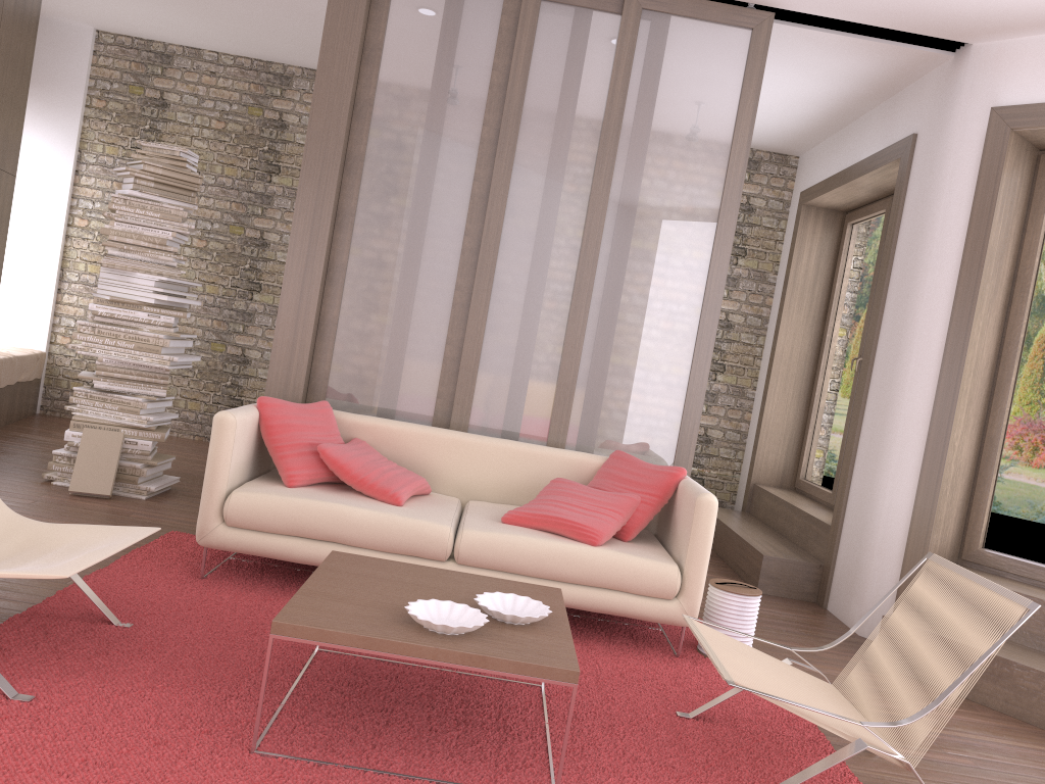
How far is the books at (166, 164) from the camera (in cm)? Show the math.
Edge pixels: (127, 160), (197, 169)
True size ≈ 42.4 cm
Size in the image = √((197 − 127)² + (169 − 160)²) = 71 px
Focal length ≈ 900 px
Distance = focal length × true size / size in the image = 900 × 42.4 / 71 = 537.5 cm
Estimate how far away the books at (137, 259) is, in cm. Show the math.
Edge pixels: (107, 253), (177, 266)
True size ≈ 43.0 cm
Size in the image = √((177 − 107)² + (266 − 253)²) = 71 px
Distance = focal length × true size / size in the image = 900 × 43.0 / 71 = 545.1 cm
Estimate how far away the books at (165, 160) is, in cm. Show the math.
Edge pixels: (140, 154), (197, 166)
True size ≈ 35.5 cm
Size in the image = √((197 − 140)² + (166 − 154)²) = 58 px
Distance = focal length × true size / size in the image = 900 × 35.5 / 58 = 550.9 cm
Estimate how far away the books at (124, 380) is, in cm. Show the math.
Edge pixels: (94, 378), (170, 383)
True size ≈ 46.3 cm
Size in the image = √((170 − 94)² + (383 − 378)²) = 76 px
Distance = focal length × true size / size in the image = 900 × 46.3 / 76 = 548.3 cm
